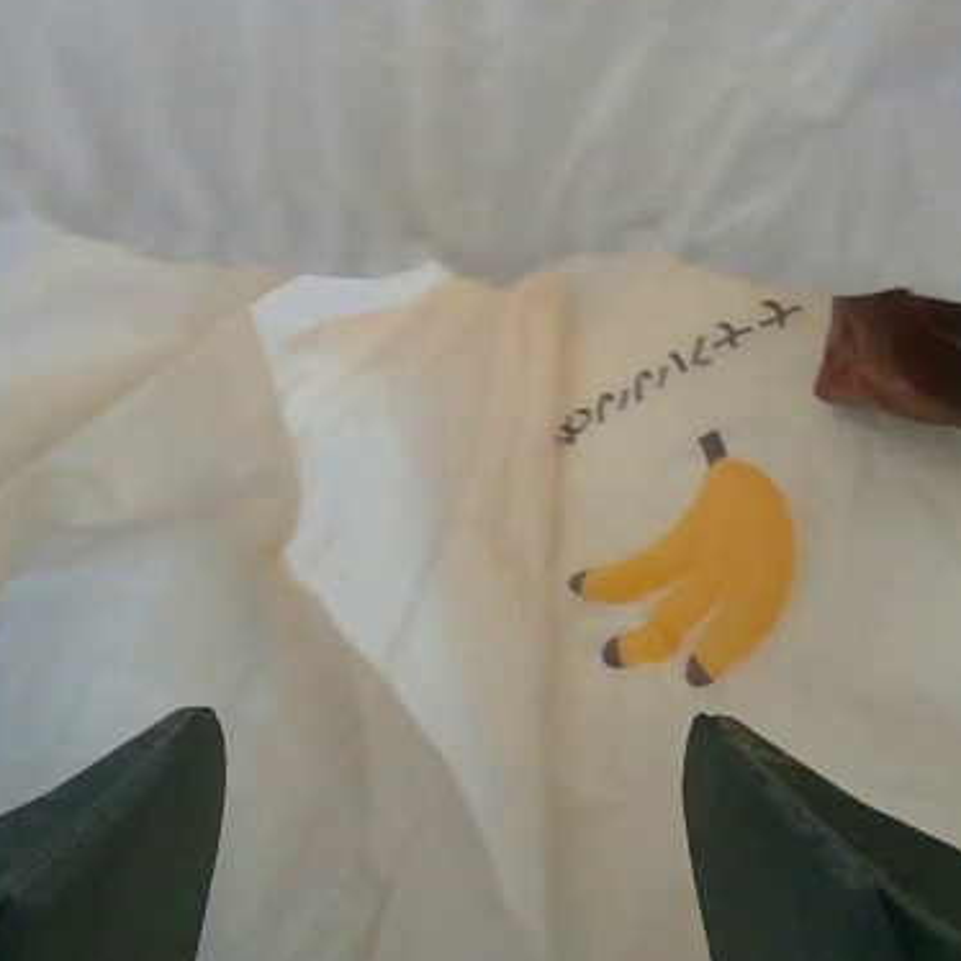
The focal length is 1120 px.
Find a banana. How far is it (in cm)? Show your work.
Pixel: (713, 564)
Endpoints: (615, 667), (781, 488)
Apparent size = √((781 − 615)² + (667 − 488)²) = 244 px
Physical size ≈ 5.6 cm
Depth = focal length × physical size ÷ apparent size = 1120 × 5.6 ÷ 244 = 25.7 cm
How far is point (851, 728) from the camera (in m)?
0.222
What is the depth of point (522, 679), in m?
0.285
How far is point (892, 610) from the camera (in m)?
0.223
